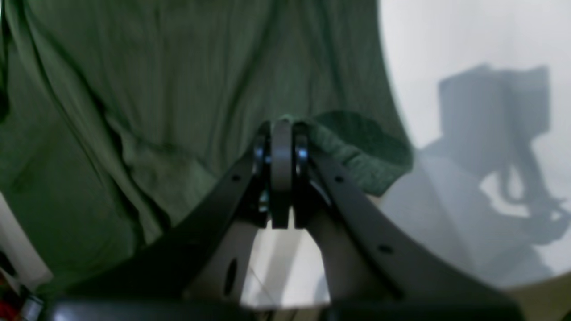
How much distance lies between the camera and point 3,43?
0.811 feet

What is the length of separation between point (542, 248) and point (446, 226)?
5.0 centimetres

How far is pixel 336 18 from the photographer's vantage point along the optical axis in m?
0.134

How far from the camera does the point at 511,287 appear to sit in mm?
155

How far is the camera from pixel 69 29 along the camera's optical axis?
21.3 cm

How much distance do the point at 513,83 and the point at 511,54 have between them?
0.55 inches

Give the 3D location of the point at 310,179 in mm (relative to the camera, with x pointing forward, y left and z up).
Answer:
(85, -9, -7)

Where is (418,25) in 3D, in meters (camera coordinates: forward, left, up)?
(0.124, -0.068, 0.069)

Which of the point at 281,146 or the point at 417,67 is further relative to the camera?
the point at 417,67

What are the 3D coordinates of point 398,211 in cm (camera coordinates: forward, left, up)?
(16.5, -7.7, -3.4)

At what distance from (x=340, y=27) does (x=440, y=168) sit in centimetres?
10.0

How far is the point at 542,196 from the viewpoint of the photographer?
131 mm

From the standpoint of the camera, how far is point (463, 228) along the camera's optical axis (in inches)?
6.03

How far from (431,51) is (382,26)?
0.094 ft

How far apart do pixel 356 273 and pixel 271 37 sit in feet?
0.445

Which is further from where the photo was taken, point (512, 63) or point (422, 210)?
point (422, 210)

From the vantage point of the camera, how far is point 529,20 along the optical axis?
10.9 centimetres

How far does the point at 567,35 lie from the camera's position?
10.6cm

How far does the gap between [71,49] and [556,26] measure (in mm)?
339

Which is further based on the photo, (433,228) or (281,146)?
(433,228)

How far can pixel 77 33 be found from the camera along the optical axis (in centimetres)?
21.1
